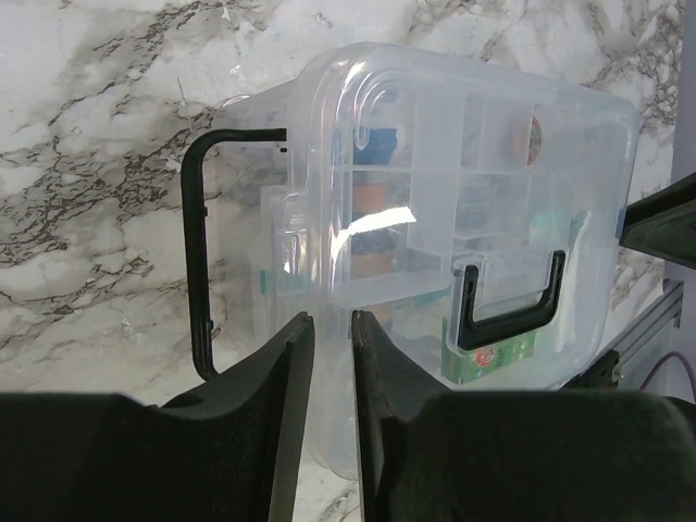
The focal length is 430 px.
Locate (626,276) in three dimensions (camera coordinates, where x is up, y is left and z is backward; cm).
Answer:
(-1.4, -38.5, -59.1)

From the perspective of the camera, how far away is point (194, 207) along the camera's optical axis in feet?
0.531

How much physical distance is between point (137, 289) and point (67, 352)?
1.81 inches

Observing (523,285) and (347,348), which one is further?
(523,285)

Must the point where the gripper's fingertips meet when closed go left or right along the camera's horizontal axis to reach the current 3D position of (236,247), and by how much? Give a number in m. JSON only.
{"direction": "left", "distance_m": 0.063}

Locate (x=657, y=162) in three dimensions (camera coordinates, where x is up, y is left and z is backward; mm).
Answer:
(141, -412, -569)

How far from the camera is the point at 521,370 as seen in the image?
0.235m

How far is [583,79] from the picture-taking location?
43.0 centimetres

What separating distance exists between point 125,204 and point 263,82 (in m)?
0.104

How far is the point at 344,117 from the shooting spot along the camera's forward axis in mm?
131

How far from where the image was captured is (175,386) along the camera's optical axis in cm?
25.7

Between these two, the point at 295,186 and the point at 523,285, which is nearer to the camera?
the point at 295,186

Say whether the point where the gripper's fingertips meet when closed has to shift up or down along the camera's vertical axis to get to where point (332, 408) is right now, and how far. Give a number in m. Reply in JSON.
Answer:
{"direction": "down", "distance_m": 0.033}

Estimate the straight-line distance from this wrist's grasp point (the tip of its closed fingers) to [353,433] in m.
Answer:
0.049

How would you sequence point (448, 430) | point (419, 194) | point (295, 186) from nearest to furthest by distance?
point (448, 430) → point (295, 186) → point (419, 194)

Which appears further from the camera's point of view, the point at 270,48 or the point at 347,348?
the point at 270,48

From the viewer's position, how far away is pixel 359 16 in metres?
0.273

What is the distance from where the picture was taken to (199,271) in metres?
0.167

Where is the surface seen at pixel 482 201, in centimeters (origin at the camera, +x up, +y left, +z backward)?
(2.8, -5.5, -18.1)

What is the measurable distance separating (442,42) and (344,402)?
278 millimetres

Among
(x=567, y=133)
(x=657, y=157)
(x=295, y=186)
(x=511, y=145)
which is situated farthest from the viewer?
(x=657, y=157)

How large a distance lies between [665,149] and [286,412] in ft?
2.231

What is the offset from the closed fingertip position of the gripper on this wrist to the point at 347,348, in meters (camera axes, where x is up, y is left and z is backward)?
(-0.011, -0.006, -0.003)

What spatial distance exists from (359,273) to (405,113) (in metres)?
0.057

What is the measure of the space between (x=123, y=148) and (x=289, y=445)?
18.6 centimetres

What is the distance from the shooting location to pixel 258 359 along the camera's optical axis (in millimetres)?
98

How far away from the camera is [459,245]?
0.178 metres
